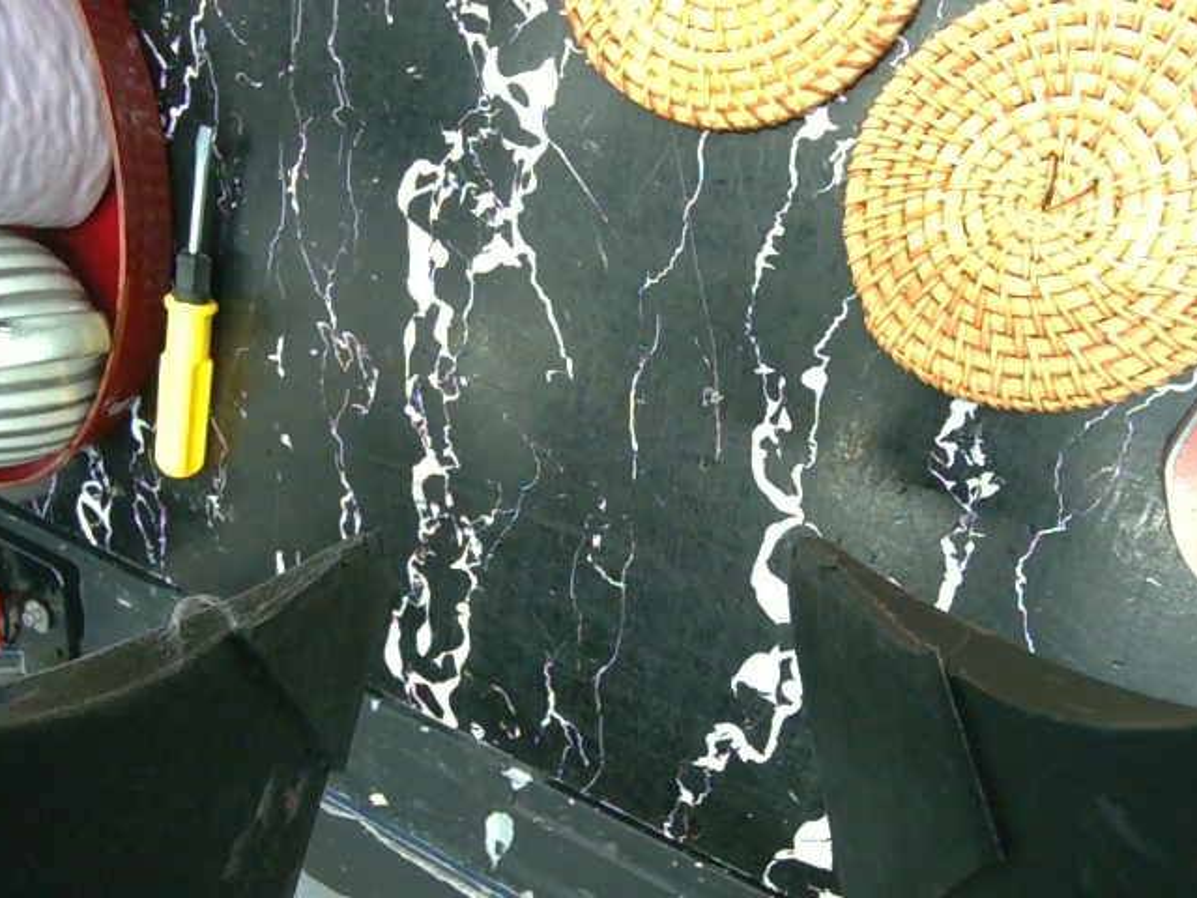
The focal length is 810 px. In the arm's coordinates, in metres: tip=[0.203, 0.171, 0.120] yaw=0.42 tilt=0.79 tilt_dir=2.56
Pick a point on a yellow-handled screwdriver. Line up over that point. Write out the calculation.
Yellow-handled screwdriver: pixel (189, 307)
Going straight down, the gripper lands at: (764, 443)
Error right in the picture ~ -0.230 m
Error up in the picture ~ 0.036 m
Picture right, in the arm's axes = (cos(yaw), sin(yaw)) = (cos(0.42), sin(0.42)) = (0.913, 0.408)
Picture up, in the arm's axes = (-sin(yaw), cos(yaw)) = (-0.408, 0.913)
Move = error right * picture right + error up * picture up = -0.230 * (0.913, 0.408) + 0.036 * (-0.408, 0.913) = (-0.225, -0.061) m
New position = tip + move = (0.203, 0.171) + (-0.225, -0.061) = (-0.022, 0.110) m
Length of the move = sqrt((-0.225)**2 + (-0.061)**2) = 0.233 m
Already lined up (within 0.02 m)? 0.233 >= 0.02, so no
